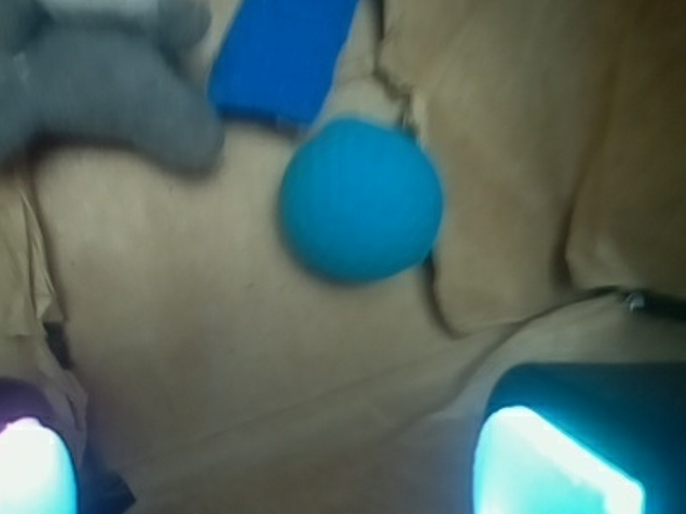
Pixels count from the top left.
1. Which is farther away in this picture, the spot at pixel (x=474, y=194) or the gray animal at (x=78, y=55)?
The spot at pixel (x=474, y=194)
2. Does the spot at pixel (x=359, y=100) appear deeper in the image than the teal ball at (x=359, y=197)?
Yes
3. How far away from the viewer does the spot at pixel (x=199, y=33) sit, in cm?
12 centimetres
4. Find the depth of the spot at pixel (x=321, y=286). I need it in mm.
158 millimetres
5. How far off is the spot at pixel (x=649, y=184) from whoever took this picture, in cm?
15 centimetres
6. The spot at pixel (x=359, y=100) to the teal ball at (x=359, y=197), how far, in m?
0.04 metres
